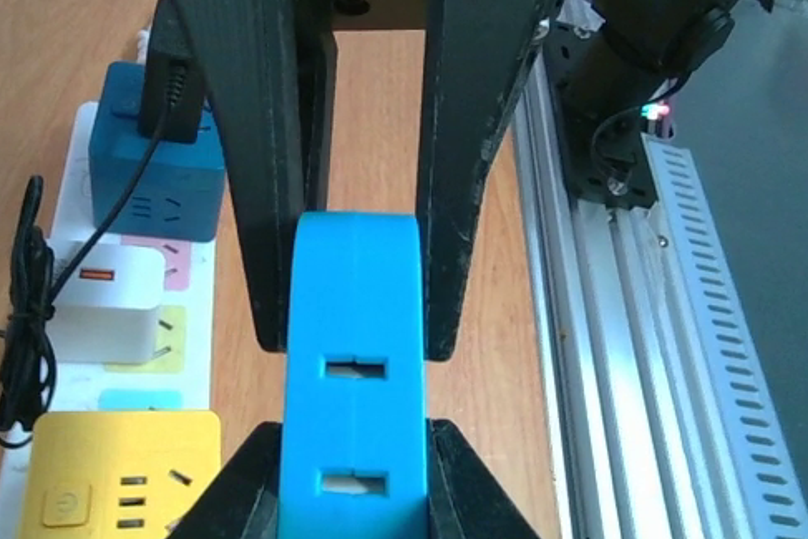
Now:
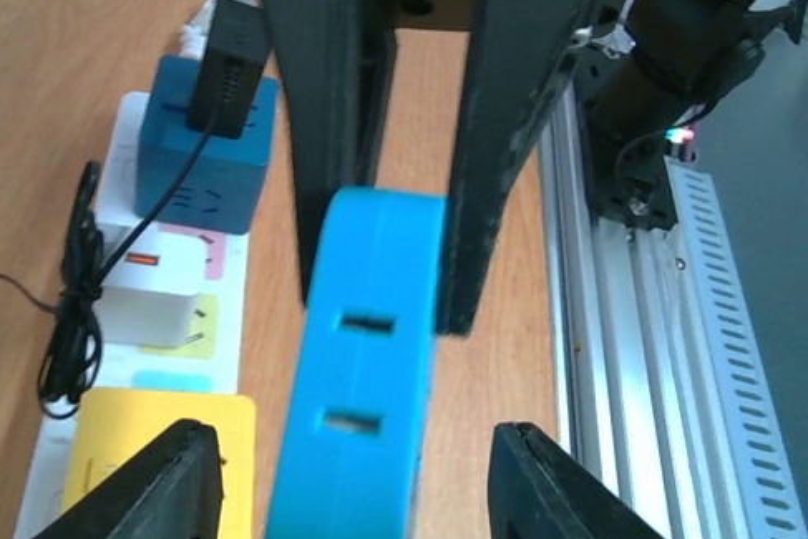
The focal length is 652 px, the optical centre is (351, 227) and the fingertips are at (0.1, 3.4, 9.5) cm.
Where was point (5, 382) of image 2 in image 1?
out of view
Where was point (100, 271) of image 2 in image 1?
[51, 290]
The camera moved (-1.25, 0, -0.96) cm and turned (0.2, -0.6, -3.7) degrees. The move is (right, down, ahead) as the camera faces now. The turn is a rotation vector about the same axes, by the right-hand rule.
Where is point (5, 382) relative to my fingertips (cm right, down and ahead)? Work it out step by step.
Same point in image 1: out of view, so can't triangulate
Depth by eye ≈ 29.5 cm
Right of the camera ≈ -15.8 cm
Down from the camera ≈ 7.1 cm
Offset = (right, down, depth) − fingertips = (-15.8, 7.1, 29.5) − (0.1, 3.4, 9.5) = (-15.9, 3.7, 20.0) cm
Between the fingers? no
